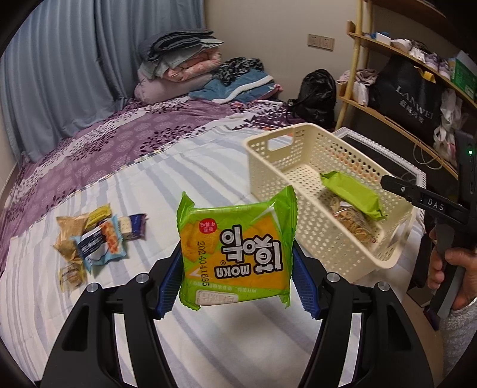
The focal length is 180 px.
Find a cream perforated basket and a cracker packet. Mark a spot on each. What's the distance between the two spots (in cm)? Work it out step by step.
Cream perforated basket: at (315, 151), depth ≈ 38.4 cm
Cracker packet: at (237, 256), depth ≈ 9.4 cm
Offset across the image ≈ 22.4 cm
Depth offset = 38.4 - 9.4 = 29.0 cm
Distance = sqrt(offset across the image^2 + depth offset^2) = sqrt(22.4^2 + 29.0^2) = 36.6 cm
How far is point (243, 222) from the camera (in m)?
0.10
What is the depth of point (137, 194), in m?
0.39
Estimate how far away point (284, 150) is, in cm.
36.7
